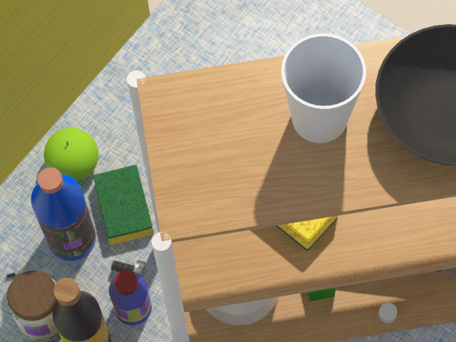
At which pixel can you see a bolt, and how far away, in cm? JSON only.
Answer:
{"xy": [135, 268], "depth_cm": 184.1}

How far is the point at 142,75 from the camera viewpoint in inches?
57.21

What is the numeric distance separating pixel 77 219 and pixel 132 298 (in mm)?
125

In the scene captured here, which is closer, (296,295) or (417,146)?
(417,146)

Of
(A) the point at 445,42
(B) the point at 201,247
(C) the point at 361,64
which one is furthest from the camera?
(B) the point at 201,247

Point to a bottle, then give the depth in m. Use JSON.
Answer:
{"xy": [130, 298], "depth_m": 1.760}

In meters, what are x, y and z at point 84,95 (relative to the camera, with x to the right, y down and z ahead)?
(-0.208, -0.109, 1.980)

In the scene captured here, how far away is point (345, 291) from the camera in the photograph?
1843 mm

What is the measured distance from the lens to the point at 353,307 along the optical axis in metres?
1.834

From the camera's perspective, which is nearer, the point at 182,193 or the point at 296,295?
the point at 182,193

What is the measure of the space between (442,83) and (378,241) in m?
0.260

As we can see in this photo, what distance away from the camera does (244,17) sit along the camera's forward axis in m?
2.025

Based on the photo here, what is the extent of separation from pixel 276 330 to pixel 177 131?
1.597 feet

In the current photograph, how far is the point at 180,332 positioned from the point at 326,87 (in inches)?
15.31

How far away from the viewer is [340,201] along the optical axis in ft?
4.562

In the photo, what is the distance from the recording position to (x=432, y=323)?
1.823 m

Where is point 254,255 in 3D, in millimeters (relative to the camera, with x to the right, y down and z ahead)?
(31, 100, 1619)

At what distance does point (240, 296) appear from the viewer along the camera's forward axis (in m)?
1.599

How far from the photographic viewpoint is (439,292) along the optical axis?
6.036 feet
